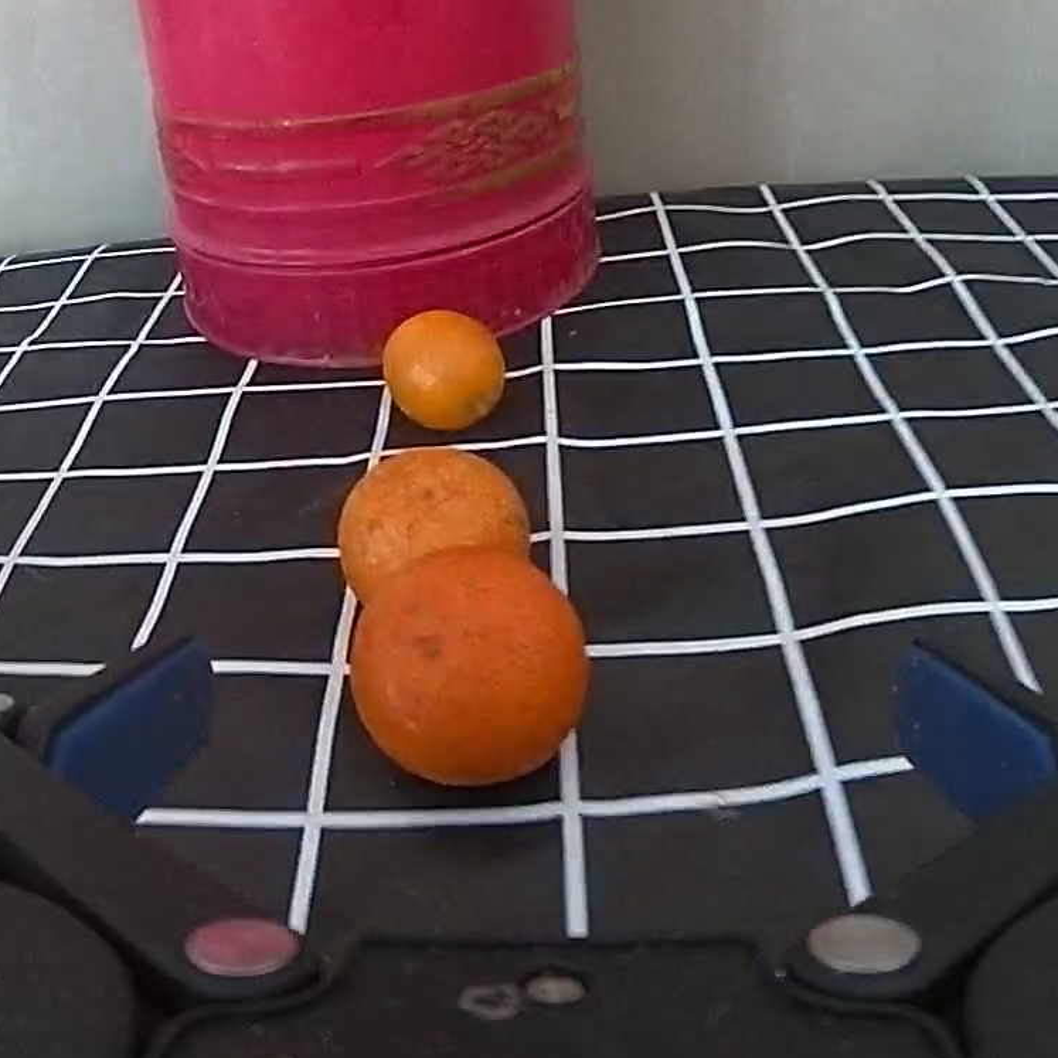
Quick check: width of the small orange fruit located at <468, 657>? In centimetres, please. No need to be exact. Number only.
4
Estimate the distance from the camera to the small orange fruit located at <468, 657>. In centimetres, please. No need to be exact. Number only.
17
